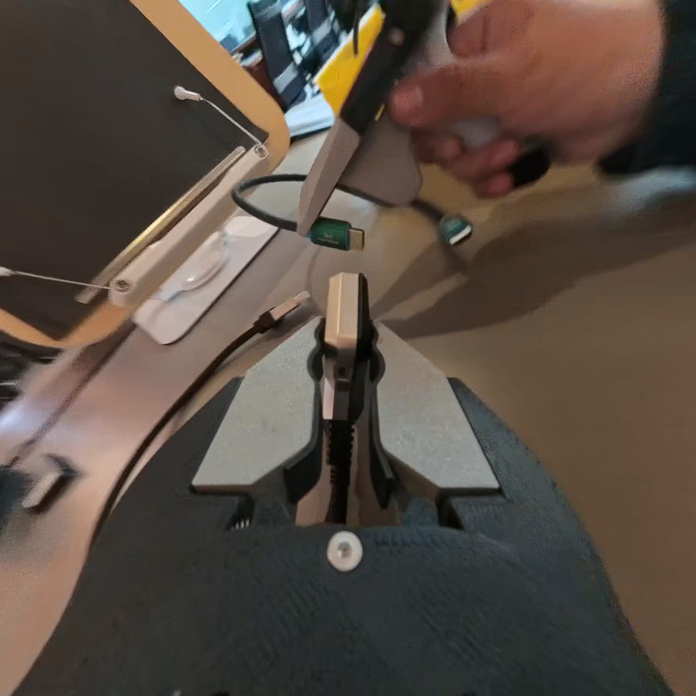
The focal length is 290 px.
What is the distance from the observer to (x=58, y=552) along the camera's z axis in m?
0.23

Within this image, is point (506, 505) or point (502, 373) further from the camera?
point (502, 373)

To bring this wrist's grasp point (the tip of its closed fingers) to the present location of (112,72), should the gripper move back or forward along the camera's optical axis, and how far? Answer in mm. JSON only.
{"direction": "forward", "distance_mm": 115}

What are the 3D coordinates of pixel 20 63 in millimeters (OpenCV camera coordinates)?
(-271, -235, 241)

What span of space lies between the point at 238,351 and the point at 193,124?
0.23m

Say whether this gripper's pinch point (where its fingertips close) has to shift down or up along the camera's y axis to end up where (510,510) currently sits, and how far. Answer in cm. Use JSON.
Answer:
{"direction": "down", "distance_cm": 4.8}

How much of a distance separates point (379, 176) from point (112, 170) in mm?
253

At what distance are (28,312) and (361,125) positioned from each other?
0.935 ft

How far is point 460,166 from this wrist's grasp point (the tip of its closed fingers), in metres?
0.13

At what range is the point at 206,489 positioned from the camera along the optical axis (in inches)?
2.50

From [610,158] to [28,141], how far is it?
1.378 ft

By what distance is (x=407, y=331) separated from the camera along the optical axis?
0.688 feet

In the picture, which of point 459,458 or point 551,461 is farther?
point 551,461

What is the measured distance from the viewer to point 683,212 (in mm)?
170

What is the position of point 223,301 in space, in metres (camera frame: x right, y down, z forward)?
(-0.151, -0.057, 0.353)

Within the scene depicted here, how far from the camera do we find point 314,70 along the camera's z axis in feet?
10.22

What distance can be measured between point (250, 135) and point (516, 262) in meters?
0.29

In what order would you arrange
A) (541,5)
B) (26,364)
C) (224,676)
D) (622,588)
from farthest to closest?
(26,364) → (541,5) → (622,588) → (224,676)

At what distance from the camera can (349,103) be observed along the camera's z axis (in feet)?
0.46

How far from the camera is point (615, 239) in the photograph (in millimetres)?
180

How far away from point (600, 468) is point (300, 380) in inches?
5.29

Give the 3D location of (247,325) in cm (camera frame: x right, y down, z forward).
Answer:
(-10.5, -2.4, 30.3)

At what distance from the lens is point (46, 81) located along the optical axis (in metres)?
0.25

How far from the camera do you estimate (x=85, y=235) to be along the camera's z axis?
0.814 ft

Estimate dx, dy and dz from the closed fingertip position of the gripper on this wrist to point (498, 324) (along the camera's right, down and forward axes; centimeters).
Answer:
(9.5, 0.0, 3.0)

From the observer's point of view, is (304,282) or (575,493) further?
(304,282)

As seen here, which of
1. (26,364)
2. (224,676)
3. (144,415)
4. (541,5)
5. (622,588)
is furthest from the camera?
(26,364)
